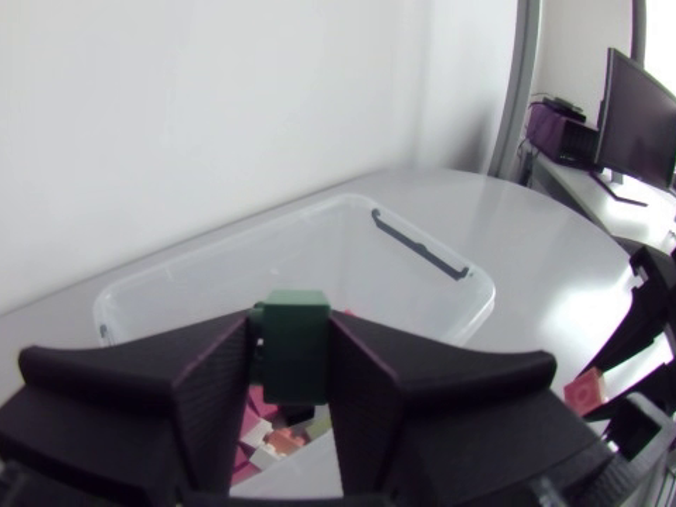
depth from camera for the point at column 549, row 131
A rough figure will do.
104 cm

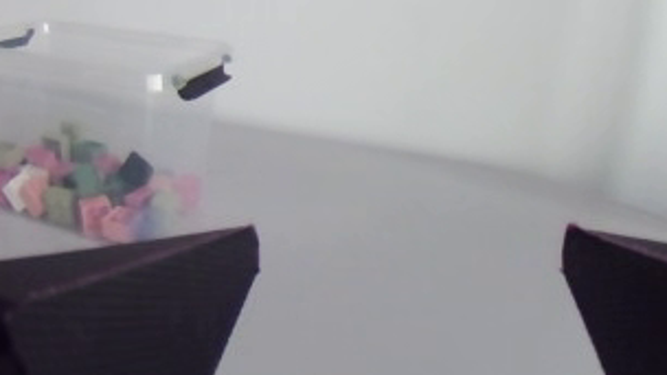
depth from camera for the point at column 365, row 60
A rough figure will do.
78 cm

